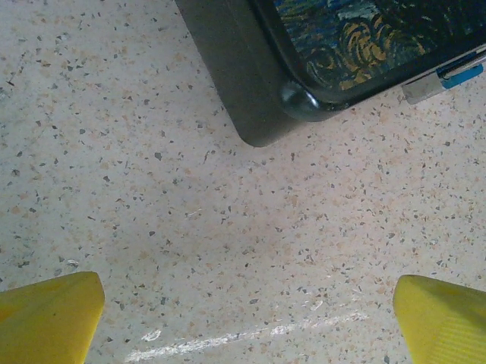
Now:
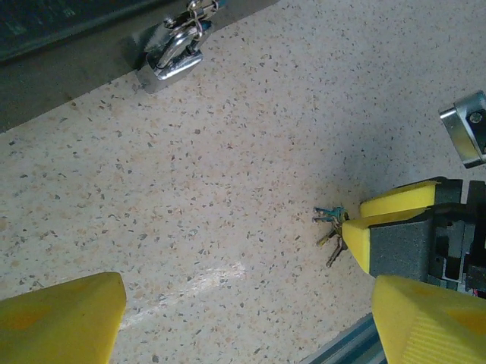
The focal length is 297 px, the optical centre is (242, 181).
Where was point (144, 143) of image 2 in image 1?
[401, 149]
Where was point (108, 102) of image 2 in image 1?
[378, 110]
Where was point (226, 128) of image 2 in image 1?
[474, 143]
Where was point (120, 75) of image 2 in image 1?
[393, 86]
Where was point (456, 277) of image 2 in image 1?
out of view
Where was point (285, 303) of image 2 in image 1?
out of view
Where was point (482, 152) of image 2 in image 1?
moved
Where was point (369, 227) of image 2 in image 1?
out of view
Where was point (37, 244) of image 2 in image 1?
[314, 223]
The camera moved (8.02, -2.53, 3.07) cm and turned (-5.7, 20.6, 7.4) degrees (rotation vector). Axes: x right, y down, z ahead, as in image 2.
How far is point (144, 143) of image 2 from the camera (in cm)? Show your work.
In image 1: (401, 149)
Lens distortion: small
Corrected for the turn = (401, 149) rotated by (5.7, -20.6, -7.4) degrees = (277, 112)
Shift in x = 277 − 144 = 133 px
Pixels from centre = 277 − 242 = 35 px
Depth = (focal length × move right − pixels from centre × move ahead) / shift = (297 × 8.02 − 35 × 3.07) / 133 = (2381.94 − 107.45) / 133 = 2274.49 / 133 = 17.1 cm
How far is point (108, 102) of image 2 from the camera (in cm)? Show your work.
In image 1: (378, 110)
Lens distortion: small
Corrected for the turn = (378, 110) rotated by (5.7, -20.6, -7.4) degrees = (254, 76)
Shift in x = 254 − 108 = 146 px
Pixels from centre = 254 − 242 = 12 px
Depth = (focal length × move right − pixels from centre × move ahead) / shift = (297 × 8.02 − 12 × 3.07) / 146 = (2381.94 − 36.84) / 146 = 2345.1 / 146 = 16.1 cm
